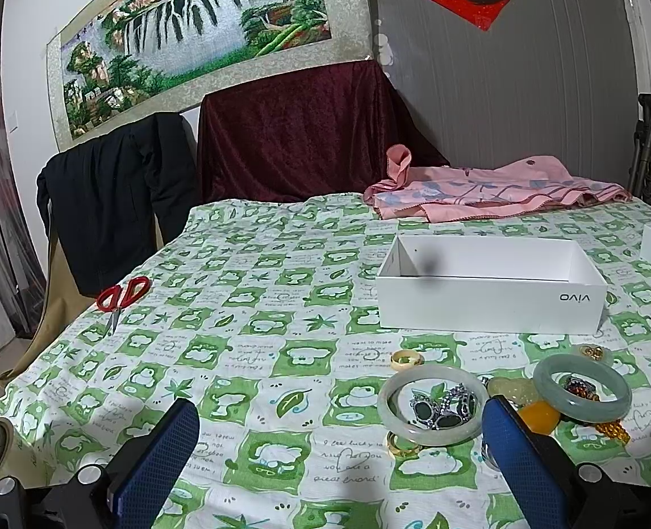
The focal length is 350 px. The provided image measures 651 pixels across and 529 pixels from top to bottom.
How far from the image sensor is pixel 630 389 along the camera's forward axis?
153 millimetres

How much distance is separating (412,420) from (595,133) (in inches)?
38.78

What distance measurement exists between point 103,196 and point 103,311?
1.968 feet

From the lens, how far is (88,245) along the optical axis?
85.0 centimetres

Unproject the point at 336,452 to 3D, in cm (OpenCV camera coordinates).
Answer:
(0.5, 10.3, 17.3)

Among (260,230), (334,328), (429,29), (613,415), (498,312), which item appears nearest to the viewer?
(613,415)

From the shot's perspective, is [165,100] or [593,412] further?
[165,100]

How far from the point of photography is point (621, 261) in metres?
0.307

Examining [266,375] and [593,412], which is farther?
[266,375]

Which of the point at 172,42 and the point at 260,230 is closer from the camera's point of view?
the point at 260,230

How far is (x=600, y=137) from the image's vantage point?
27.72 inches

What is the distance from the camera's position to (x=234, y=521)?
0.135 meters

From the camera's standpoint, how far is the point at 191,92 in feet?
2.846

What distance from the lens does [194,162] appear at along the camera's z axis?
895mm

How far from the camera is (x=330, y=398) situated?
21.4 cm

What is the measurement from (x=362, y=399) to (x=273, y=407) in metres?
0.059

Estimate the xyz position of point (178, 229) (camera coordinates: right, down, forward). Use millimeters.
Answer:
(-396, -100, 885)

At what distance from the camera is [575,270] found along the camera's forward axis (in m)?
0.261

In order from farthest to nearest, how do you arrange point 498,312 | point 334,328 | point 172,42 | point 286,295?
point 172,42 → point 286,295 → point 334,328 → point 498,312

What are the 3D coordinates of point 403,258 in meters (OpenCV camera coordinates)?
(0.079, -0.006, 0.352)

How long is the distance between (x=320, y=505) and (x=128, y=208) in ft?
3.107

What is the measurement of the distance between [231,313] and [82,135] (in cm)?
115.5

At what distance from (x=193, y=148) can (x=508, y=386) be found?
94.9cm
